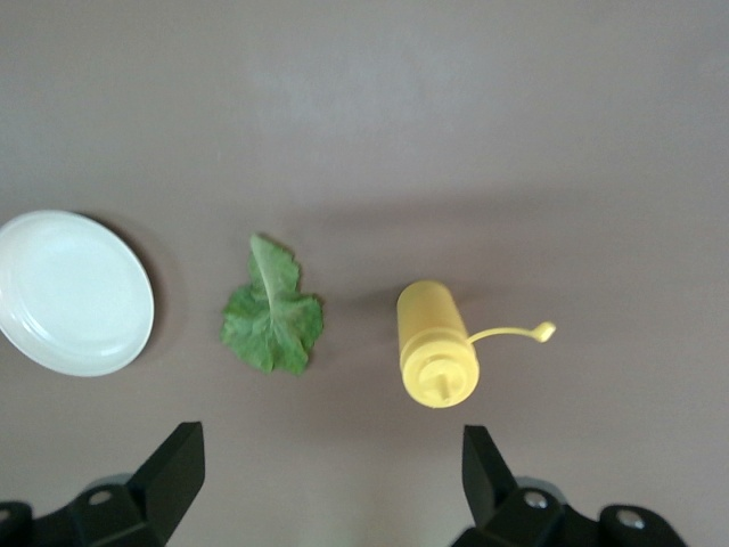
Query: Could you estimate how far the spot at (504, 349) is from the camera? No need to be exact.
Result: 52 cm.
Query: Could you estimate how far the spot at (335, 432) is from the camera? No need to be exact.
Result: 57 cm.
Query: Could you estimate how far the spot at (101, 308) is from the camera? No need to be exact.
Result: 53 cm.
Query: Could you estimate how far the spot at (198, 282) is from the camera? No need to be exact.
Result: 52 cm.
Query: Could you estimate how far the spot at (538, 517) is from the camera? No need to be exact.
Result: 10 cm.
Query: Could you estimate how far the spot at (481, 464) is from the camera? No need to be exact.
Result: 12 cm.
